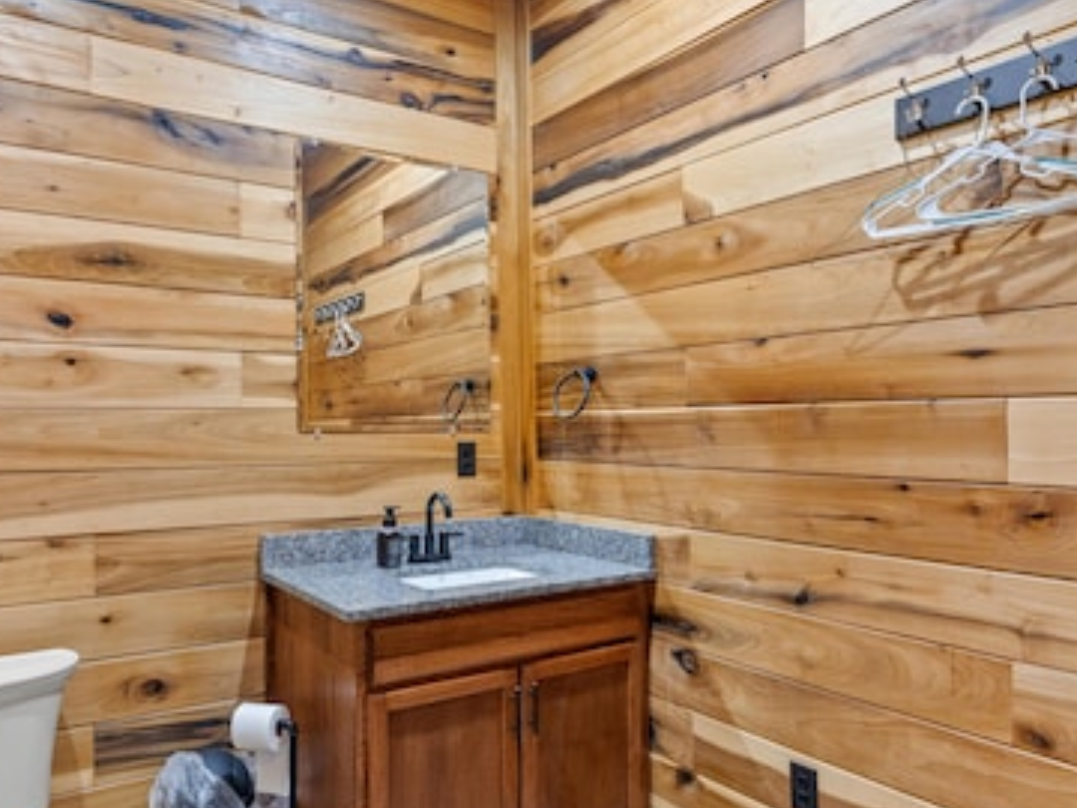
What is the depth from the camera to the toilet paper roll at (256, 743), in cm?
210.0
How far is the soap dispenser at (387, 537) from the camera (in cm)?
242.0
